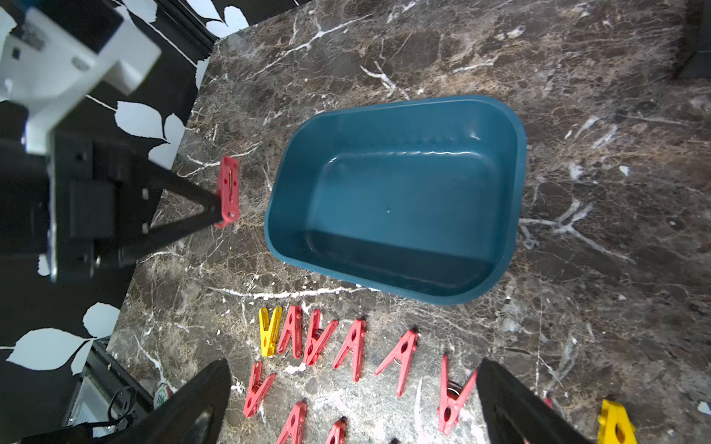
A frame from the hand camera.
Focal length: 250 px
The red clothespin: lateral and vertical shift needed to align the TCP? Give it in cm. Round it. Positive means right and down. -10, -2
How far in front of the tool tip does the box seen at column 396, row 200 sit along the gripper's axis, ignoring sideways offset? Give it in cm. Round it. 21
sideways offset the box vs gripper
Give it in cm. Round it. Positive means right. 5
